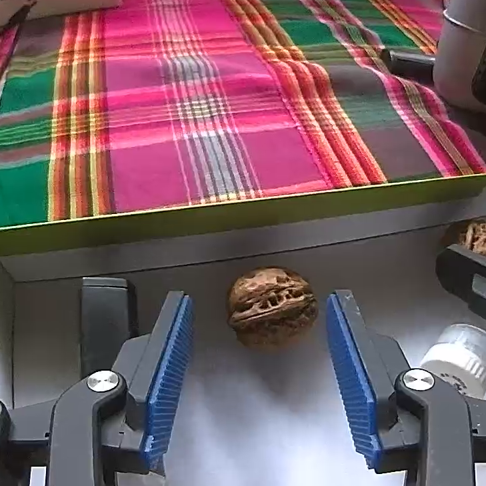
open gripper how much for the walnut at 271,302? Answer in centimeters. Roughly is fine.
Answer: Best guess: 3 cm.
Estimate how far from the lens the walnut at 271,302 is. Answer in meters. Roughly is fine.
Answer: Around 0.13 m.
